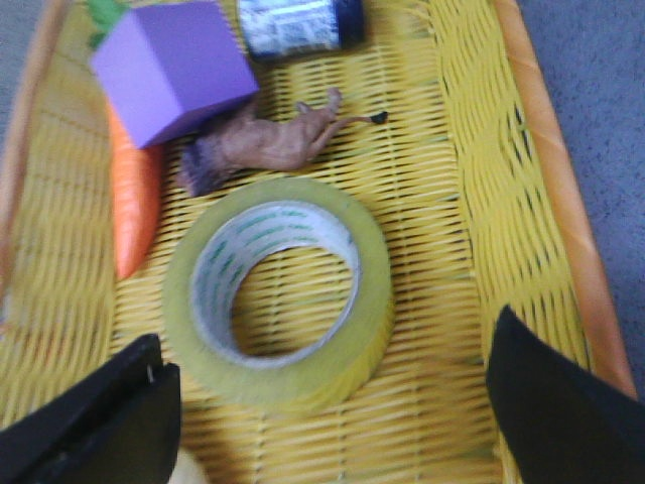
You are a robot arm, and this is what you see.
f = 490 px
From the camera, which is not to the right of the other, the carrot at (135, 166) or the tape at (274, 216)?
The carrot
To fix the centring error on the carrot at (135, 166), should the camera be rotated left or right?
Left
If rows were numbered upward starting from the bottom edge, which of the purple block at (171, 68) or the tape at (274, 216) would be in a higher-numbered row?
The purple block
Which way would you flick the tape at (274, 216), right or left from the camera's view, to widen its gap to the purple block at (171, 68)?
Right
